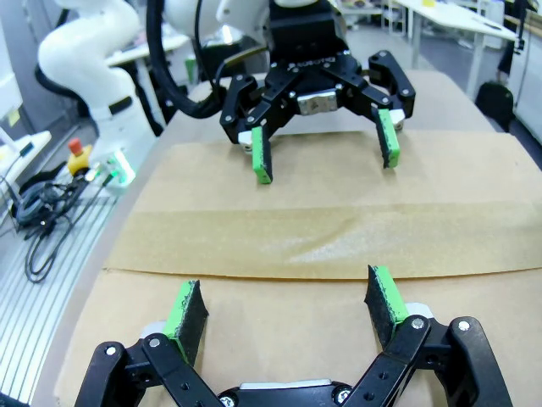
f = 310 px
The actual distance between point (484, 351) and point (185, 358) is close to 10.3 centimetres.
The image puts point (77, 381) at a depth of 11.5 centimetres.
Measured in 3D, the distance from point (257, 242) to point (77, 381) is 12.4 centimetres.
Looking at point (143, 147) and point (185, 358), what sits nearer the lens is point (185, 358).
Straight-line distance, point (244, 188) to point (306, 355): 12.9 centimetres.
Point (484, 351) and point (306, 355) differ in depth, and the closer of them is point (484, 351).
The distance from the camera to point (244, 188) comes out to 21.8 centimetres.
From the look of it, point (257, 242) is 17.1 centimetres from the camera.
